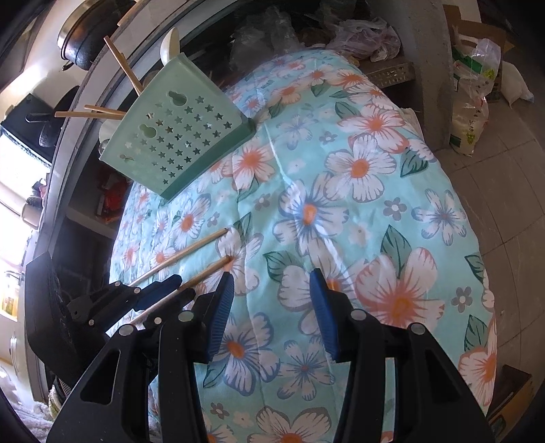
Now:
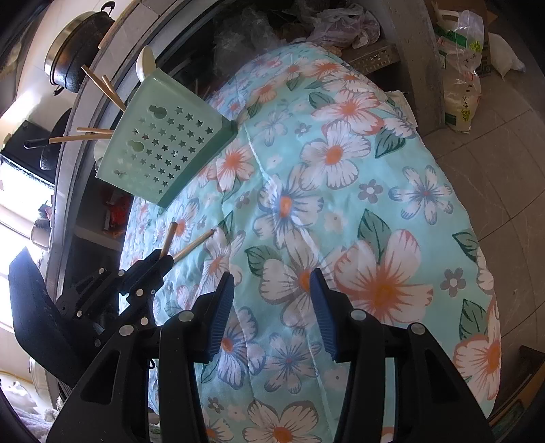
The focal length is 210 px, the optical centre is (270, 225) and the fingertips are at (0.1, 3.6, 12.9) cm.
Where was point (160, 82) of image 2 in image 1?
[185, 67]
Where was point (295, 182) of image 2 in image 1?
[320, 190]
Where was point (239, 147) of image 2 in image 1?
[259, 146]
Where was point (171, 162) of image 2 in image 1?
[182, 152]
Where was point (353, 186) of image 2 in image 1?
[378, 202]
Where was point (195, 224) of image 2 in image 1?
[205, 220]
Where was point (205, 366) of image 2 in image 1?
[209, 370]
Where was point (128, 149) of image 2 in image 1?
[139, 133]
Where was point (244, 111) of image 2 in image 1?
[264, 110]
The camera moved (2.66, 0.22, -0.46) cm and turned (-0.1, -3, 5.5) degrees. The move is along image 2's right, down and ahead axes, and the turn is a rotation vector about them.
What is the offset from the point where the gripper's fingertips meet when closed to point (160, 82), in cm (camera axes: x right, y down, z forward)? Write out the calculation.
In image 1: (185, 67)
Lens distortion: too large to triangulate
Estimated depth ≈ 17.2 cm
Right of the camera ≈ -12.4 cm
Down from the camera ≈ -16.2 cm
Offset = (right, down, depth) - fingertips = (-12.4, -16.2, 17.2) - (0.1, 3.6, 12.9) = (-12.5, -19.8, 4.3) cm
Between the fingers? no
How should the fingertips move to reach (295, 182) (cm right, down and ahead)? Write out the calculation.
In image 1: (320, 190)
Lens distortion: small
Corrected for the turn = (320, 190) rotated by (0.1, 3, -5.5) degrees = (328, 184)
Shift in x = 328 - 295 = 33 px
Pixels from centre = 328 - 270 = 58 px
Depth = (focal length × move right - pixels from centre × move ahead) / shift = (210 × 2.66 - 58 × (-0.46)) / 33 = (558.6 - (-26.68)) / 33 = 585.28 / 33 = 17.7 cm
Right of the camera = (x - centre x) × depth / focal length = (295 - 270) × 17.7 / 210 = 2.1 cm
Down from the camera = (y - centre y) × depth / focal length = (182 - 225) × 17.7 / 210 = -3.6 cm
Offset = (right, down, depth) - fingertips = (2.1, -3.6, 17.7) - (0.1, 3.6, 12.9) = (2.0, -7.2, 4.8) cm
Between the fingers? no
